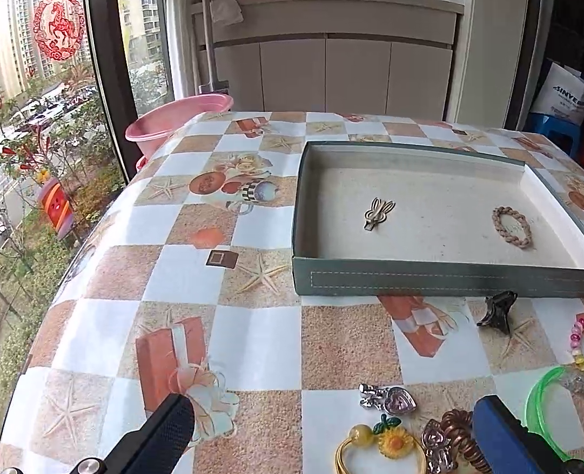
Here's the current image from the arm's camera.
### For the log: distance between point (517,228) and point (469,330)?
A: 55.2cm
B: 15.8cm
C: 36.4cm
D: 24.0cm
B

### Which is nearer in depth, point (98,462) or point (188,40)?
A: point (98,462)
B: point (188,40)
A

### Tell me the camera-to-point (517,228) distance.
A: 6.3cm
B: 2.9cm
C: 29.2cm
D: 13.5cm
C

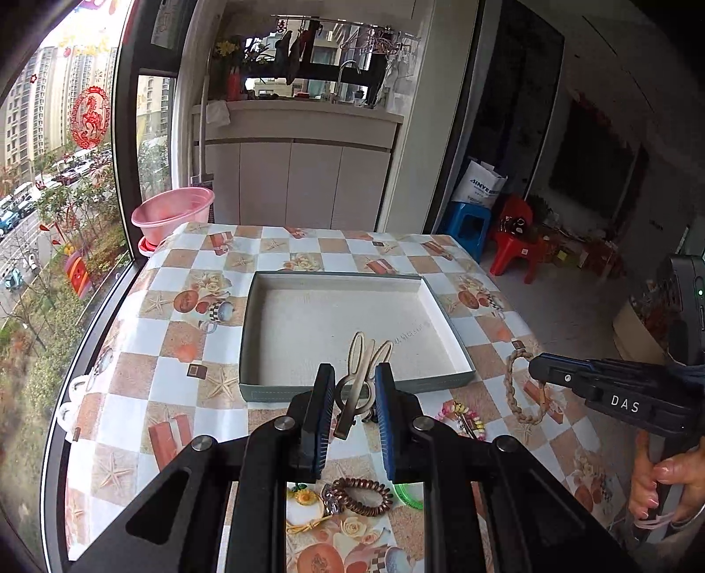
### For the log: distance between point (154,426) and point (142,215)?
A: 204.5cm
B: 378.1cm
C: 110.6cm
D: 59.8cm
C

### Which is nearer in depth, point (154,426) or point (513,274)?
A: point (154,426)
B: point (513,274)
A

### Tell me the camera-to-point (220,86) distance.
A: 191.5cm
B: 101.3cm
B

